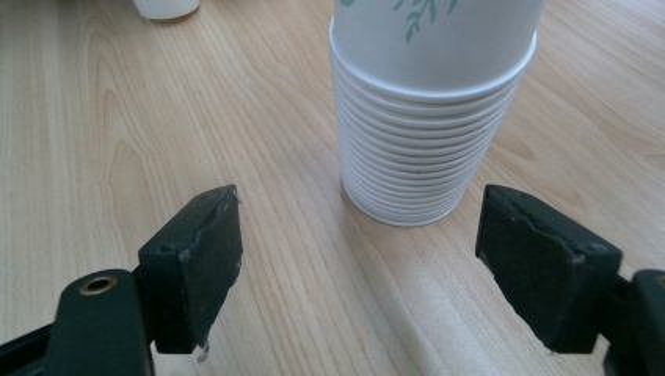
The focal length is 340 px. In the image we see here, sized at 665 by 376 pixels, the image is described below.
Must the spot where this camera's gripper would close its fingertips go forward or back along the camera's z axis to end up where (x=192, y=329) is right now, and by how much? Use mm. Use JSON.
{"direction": "back", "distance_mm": 44}

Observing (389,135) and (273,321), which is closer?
(389,135)

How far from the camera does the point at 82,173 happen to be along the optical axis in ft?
0.73

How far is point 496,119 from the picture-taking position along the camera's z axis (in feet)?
0.42

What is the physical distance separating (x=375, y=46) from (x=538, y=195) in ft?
0.47

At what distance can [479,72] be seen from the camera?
0.335 ft

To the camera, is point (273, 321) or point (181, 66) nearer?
point (273, 321)

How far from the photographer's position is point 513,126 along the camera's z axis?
0.706ft

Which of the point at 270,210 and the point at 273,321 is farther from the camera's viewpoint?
the point at 270,210

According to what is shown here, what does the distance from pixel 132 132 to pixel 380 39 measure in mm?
207

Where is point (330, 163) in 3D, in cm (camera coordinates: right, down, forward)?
(-0.1, -1.5, 21.1)

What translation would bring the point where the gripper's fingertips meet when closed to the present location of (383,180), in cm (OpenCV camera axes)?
(1.4, -1.0, 4.1)

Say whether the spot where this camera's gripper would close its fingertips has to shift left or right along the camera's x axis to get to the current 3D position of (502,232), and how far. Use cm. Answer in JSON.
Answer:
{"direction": "right", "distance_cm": 3.5}

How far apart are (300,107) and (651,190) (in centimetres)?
21.2

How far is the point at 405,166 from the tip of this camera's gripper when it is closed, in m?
0.04

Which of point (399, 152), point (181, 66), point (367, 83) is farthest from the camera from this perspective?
point (181, 66)

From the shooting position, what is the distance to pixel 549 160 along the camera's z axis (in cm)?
20.0

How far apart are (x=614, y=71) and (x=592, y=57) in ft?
0.06

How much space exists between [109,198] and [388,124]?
0.603 feet

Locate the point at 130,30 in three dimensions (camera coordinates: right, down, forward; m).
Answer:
(-0.180, -0.141, 0.303)

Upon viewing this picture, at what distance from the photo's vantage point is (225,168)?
215 millimetres

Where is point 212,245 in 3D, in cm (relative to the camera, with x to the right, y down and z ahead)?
(-2.7, 1.3, 7.7)

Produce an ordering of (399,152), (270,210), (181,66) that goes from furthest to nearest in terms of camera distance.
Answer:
(181,66)
(270,210)
(399,152)

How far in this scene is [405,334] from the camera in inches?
6.19

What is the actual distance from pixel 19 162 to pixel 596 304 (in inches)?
12.43

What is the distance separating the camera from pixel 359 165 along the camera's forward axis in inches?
6.15

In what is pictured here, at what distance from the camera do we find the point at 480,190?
194mm
